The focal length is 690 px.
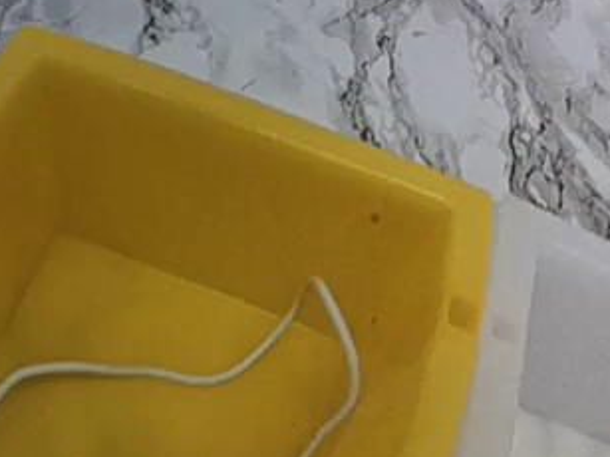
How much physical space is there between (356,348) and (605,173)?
17.1 centimetres

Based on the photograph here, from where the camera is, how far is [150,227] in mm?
189

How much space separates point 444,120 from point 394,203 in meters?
0.137

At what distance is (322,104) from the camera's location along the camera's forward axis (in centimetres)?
26.8

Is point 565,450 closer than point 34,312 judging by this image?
No

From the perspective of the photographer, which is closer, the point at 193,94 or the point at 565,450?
the point at 193,94

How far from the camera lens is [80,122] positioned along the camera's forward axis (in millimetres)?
159

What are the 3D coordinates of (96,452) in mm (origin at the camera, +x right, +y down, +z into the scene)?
(-56, 61, 174)

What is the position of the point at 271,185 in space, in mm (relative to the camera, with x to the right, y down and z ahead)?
(-8, -10, 161)

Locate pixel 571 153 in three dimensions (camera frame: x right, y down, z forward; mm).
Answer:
(120, -34, 292)

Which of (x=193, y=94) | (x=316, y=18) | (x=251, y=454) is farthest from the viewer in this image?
(x=316, y=18)

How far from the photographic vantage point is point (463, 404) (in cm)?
12.7

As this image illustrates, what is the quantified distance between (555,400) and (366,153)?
0.109 meters

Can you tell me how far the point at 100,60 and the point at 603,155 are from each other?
0.237 meters

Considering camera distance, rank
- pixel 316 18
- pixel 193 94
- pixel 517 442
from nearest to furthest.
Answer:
pixel 193 94, pixel 517 442, pixel 316 18

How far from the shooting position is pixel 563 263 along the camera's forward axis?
154mm

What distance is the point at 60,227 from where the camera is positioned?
0.202 meters

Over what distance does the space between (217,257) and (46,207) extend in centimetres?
5.1

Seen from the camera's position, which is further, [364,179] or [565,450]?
[565,450]

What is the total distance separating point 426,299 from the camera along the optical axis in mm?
148

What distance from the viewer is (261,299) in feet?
0.667

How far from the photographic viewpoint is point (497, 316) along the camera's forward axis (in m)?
0.140

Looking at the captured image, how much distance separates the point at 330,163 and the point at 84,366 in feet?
0.301
